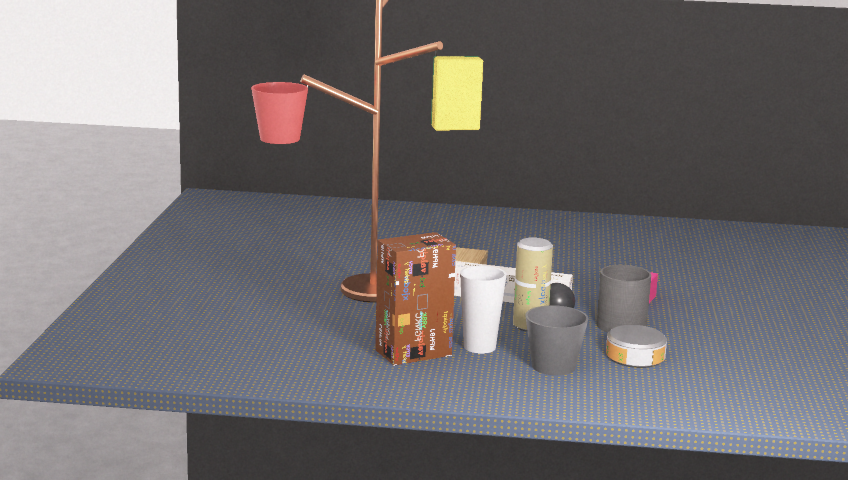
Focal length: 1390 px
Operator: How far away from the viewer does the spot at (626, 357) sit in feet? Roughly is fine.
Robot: 6 feet
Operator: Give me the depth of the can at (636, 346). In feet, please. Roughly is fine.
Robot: 6 feet
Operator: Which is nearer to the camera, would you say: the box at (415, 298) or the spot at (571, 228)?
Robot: the box at (415, 298)
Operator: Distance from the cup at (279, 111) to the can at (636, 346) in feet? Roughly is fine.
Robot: 2 feet
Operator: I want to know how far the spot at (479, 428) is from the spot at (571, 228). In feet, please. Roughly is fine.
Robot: 3 feet
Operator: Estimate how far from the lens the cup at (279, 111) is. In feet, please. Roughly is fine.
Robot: 7 feet
